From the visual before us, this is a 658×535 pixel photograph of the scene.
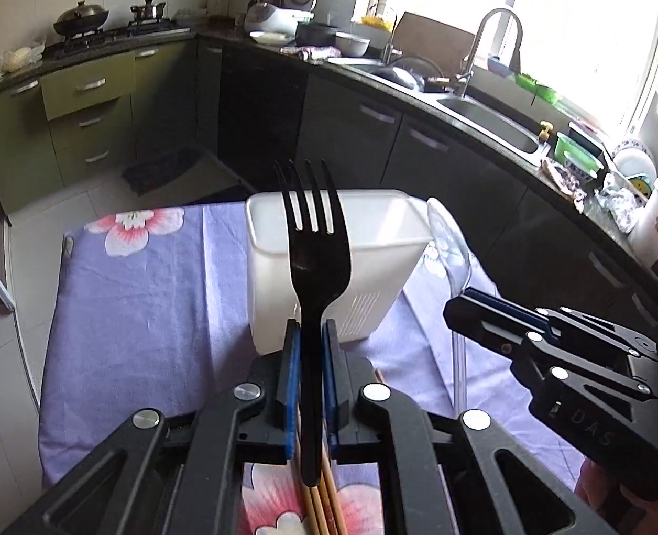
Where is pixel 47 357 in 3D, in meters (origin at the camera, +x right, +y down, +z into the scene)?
(-0.308, 0.106, 0.245)

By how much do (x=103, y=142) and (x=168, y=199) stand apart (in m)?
0.509

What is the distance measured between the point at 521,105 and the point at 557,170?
542 mm

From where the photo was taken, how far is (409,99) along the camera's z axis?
2.690ft

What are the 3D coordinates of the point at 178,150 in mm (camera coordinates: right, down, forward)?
(-924, -717, 1738)

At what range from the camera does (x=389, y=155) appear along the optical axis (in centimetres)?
94.2

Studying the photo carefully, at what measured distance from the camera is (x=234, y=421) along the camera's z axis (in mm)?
70

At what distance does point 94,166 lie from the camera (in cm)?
136.2

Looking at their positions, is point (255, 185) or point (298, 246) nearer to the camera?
point (298, 246)

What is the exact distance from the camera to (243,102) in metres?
1.313

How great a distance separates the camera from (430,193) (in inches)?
35.54

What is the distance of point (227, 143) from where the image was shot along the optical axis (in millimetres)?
1573

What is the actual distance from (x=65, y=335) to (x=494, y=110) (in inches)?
56.78

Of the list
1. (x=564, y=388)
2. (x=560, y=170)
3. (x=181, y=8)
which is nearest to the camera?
(x=564, y=388)

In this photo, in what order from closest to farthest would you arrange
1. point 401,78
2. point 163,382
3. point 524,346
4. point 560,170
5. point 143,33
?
point 524,346
point 163,382
point 560,170
point 401,78
point 143,33

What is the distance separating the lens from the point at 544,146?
2.935 ft

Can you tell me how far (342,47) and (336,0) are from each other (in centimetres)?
50.9

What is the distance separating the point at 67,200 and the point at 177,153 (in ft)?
2.464

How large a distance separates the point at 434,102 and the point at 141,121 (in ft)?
4.886

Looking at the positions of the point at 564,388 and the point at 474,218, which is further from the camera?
the point at 474,218

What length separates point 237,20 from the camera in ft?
5.038

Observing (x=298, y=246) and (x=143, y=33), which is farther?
(x=143, y=33)

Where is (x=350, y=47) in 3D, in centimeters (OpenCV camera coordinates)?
(10.2, -90.7, 111.0)
